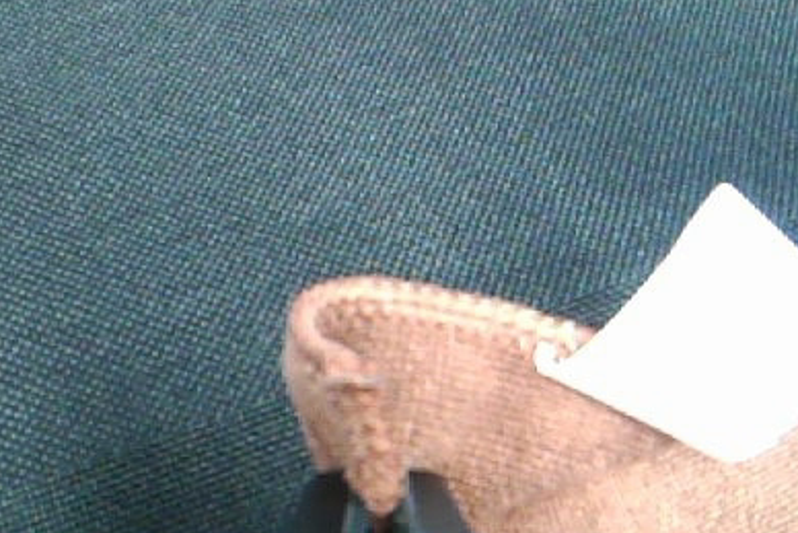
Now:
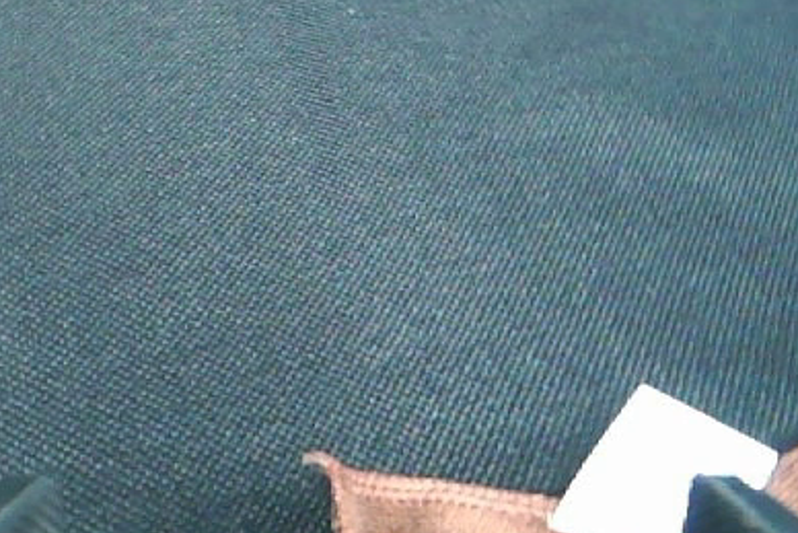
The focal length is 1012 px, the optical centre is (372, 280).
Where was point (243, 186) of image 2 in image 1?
[150, 47]
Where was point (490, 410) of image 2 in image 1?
[426, 254]
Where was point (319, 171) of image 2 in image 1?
[231, 25]
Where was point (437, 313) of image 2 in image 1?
[365, 163]
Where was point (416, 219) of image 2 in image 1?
[338, 67]
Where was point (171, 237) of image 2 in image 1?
[75, 108]
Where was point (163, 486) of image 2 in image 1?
[86, 363]
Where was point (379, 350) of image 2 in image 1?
[306, 205]
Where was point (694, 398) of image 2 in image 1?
[637, 221]
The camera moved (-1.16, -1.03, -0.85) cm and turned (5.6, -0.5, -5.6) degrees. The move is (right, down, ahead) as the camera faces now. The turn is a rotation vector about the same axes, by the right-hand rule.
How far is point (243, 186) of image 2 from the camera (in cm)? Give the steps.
In image 1: (150, 47)
Lens distortion: small
Corrected for the turn = (150, 47) rotated by (-5.6, 0.5, 5.6) degrees = (182, 130)
Disparity in x = 182 − 243 = -61 px
Pixels from centre = 182 − 372 = -190 px
Depth = (focal length × move right − pixels from centre × move ahead) ÷ disparity = (1012 × (-1.16) − (-190) × (-0.85)) ÷ (-61) = (-1173.92 − 161.5) ÷ (-61) = -1335.42 ÷ (-61) = 21.9 cm
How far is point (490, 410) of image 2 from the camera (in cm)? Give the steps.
In image 1: (426, 254)
Lens distortion: small
Corrected for the turn = (426, 254) rotated by (-5.6, 0.5, 5.6) degrees = (432, 359)
Disparity in x = 432 − 490 = -58 px
Pixels from centre = 432 − 372 = 60 px
Depth = (focal length × move right − pixels from centre × move ahead) ÷ disparity = (1012 × (-1.16) − 60 × (-0.85)) ÷ (-58) = (-1173.92 − (-51)) ÷ (-58) = -1122.92 ÷ (-58) = 19.4 cm
